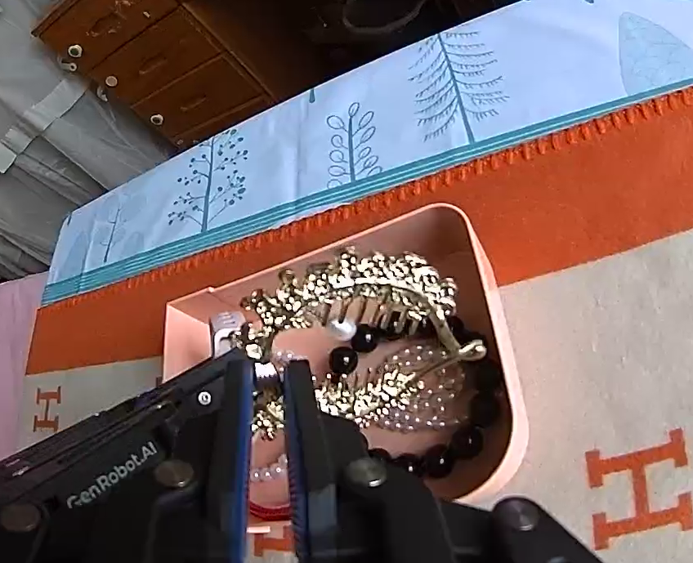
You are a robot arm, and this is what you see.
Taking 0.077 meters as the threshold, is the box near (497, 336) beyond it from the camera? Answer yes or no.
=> yes
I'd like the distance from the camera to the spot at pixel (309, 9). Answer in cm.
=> 119.9
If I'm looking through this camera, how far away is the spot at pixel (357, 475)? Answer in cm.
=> 8.2
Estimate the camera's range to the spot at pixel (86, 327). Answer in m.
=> 0.395
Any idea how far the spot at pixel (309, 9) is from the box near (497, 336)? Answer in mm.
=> 1267
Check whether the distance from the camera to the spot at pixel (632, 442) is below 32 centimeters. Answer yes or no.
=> yes
